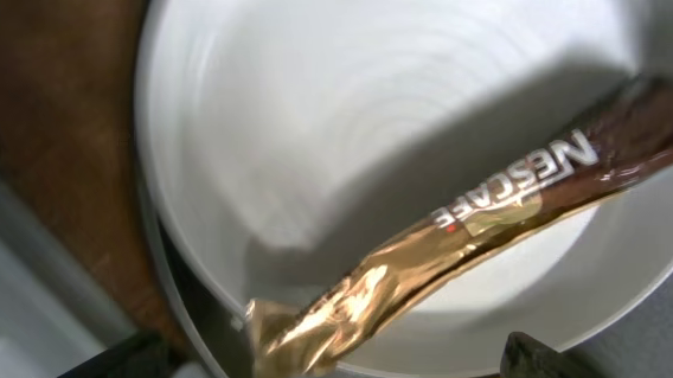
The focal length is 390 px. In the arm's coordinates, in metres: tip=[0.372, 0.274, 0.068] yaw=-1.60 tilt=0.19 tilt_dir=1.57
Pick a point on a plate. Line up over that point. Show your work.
Plate: at (333, 109)
Going straight down, the gripper lands at: (364, 226)
Gap right in the picture ≈ -0.012 m
Gap up in the picture ≈ 0.046 m
Picture right, in the arm's axes = (cos(yaw), sin(yaw)) = (cos(-1.60), sin(-1.60)) = (-0.029, -1.000)
Picture up, in the arm's axes = (-sin(yaw), cos(yaw)) = (1.000, -0.029)
Move = gap right · picture right + gap up · picture up = -0.012 · (-0.029, -1.000) + 0.046 · (1.000, -0.029) = (0.046, 0.011) m
Goal = tip + move = (0.372, 0.274) + (0.046, 0.011) = (0.418, 0.285) m
Length of the move = √(0.046² + 0.011²) = 0.047 m
Lined up to begin with (within 0.02 m)? 0.047 ≥ 0.02, so no
